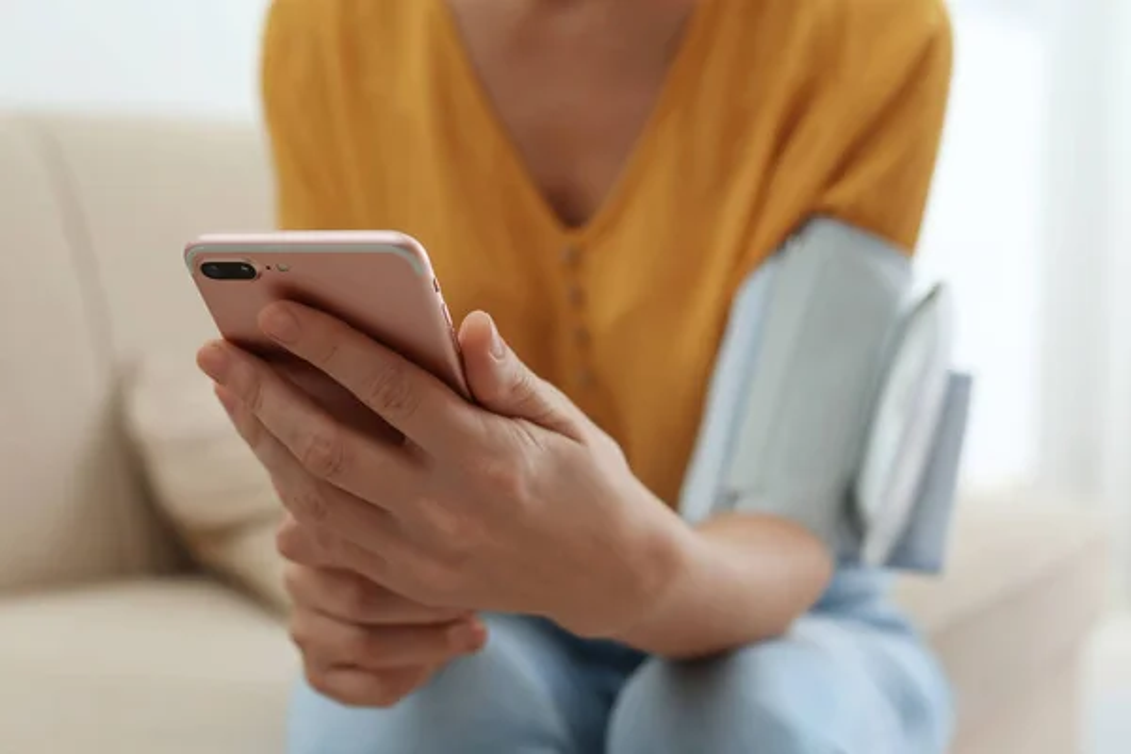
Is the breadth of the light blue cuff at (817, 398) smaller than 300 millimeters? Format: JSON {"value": true}
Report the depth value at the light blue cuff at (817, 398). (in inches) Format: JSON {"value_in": 32.9}
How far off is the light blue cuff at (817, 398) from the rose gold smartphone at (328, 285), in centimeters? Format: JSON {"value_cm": 26.3}
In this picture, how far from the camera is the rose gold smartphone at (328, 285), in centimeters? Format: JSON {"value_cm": 64.2}
